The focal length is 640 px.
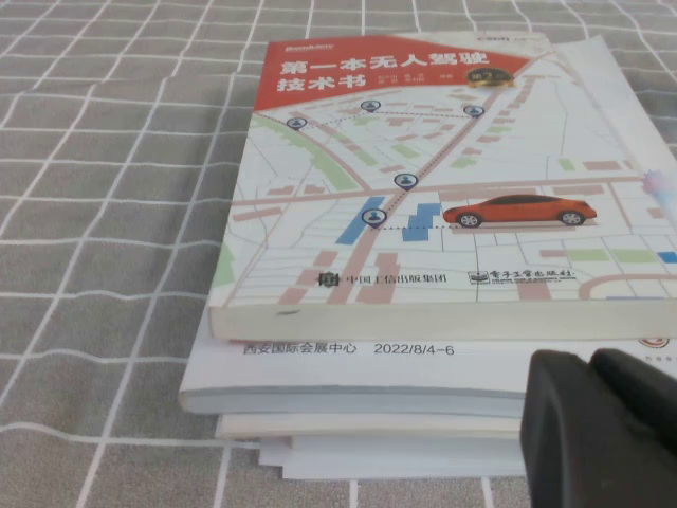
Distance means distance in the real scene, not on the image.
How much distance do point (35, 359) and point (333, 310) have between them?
5.61 inches

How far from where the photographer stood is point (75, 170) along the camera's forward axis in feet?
1.29

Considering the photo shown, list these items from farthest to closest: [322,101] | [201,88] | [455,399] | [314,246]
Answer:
1. [201,88]
2. [322,101]
3. [314,246]
4. [455,399]

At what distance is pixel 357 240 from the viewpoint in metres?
0.25

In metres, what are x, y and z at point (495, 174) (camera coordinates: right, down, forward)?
(0.071, -0.039, 0.280)

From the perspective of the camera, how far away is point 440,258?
24.0cm

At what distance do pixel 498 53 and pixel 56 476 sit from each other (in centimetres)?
31.1

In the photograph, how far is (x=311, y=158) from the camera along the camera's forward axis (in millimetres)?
299

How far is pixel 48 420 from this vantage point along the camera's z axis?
0.26 m

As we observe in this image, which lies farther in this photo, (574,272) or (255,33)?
(255,33)

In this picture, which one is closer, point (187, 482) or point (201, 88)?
point (187, 482)

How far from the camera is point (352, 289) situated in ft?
0.75

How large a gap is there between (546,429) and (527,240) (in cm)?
15.3

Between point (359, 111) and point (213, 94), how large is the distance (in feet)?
0.58

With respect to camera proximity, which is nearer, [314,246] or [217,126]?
[314,246]

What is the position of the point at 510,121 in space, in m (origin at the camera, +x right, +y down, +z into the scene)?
(0.087, -0.069, 0.314)

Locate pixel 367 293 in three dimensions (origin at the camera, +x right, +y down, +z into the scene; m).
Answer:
(0.013, 0.011, 0.228)

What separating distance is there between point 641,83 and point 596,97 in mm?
160

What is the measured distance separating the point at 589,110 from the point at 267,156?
16.1 cm

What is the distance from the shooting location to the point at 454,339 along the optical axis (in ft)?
0.75

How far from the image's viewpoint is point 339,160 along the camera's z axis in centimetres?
29.7

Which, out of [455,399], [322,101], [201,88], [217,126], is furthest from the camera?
[201,88]

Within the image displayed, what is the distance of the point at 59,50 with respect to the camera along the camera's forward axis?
0.53m
